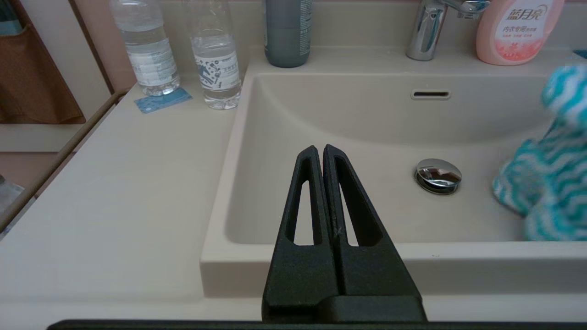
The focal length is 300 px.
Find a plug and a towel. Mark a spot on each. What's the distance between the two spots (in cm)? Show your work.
Plug: at (438, 175), depth ≈ 44.9 cm
Towel: at (545, 183), depth ≈ 33.7 cm
Gap in the image plane ≈ 7.0 cm
Depth gap = 44.9 − 33.7 = 11.2 cm
Distance = √(gap in the image plane² + depth gap²) = √(7.0² + 11.2²) = 13.2 cm
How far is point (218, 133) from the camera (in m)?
0.427
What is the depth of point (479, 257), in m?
0.221
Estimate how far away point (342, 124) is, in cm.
49.6
